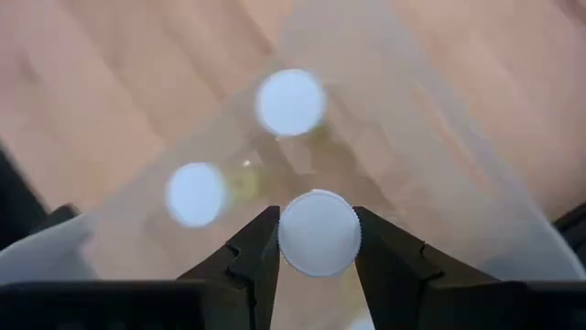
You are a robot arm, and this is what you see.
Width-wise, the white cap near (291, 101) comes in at 27 millimeters.
